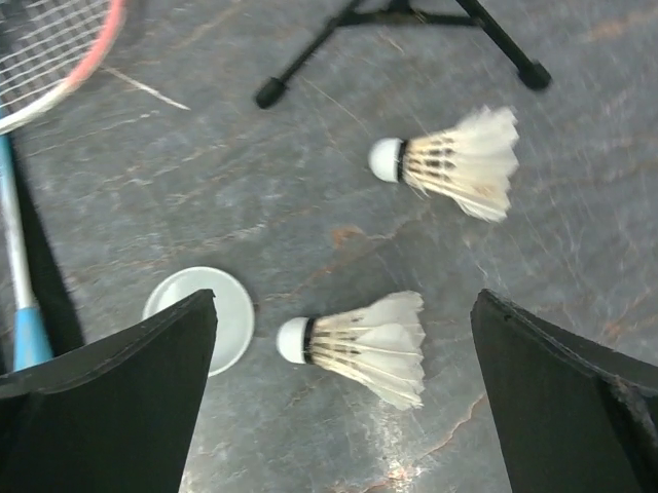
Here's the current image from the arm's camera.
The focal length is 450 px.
Prompt: If you subtract the horizontal image position of the white round lid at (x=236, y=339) from that of the white shuttlecock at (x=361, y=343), measured from the left edge, is the result positive?
Response: yes

Prompt: Sweeping across the image from its left edge, which of the white round lid or the white shuttlecock would the gripper draw level with first?
Response: the white round lid

